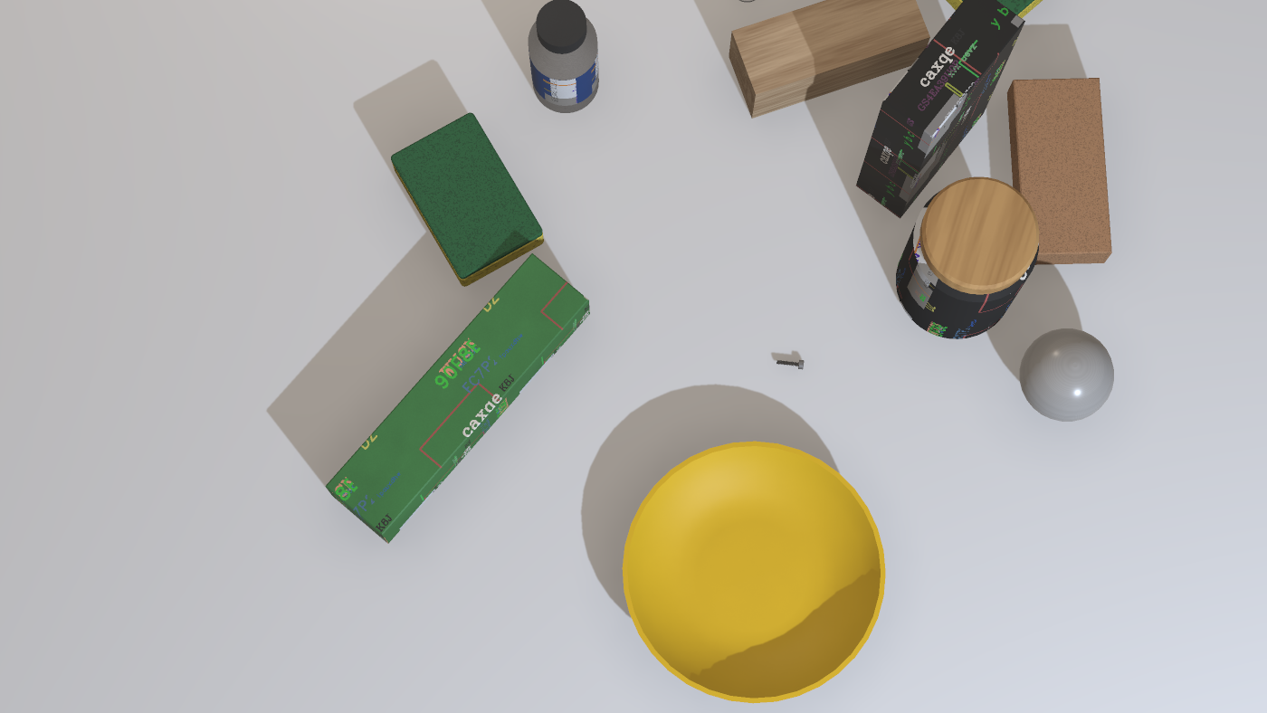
### What's the range from the camera to the sponge at (467,199)? Tell me briefly.
I'd estimate 1.48 m.

### How far into the scene is the bottle at (564,57), counting from the camera? Tell me briefly.
I'd say 1.44 m.

### Roughly how far is the sponge at (467,199) from the box at (459,398) in the actual scene? Tell me briefly.
About 0.13 m.

### Find the distance between the jar at (967,257) and the camera. Tell me briefly.
It's about 1.38 m away.

### Checking: how far is the box at (459,398) from my camera right now? Tell me briefly.
That's 1.44 m.

### Taking depth into account, what's the distance between the bottle at (564,57) and the spot at (708,502)? Tell me briefly.
Looks like 0.28 m.

### How far away does the spot at (205,651) sit from the point where this was shot? Tell me briefly.
Roughly 1.45 m from the viewpoint.

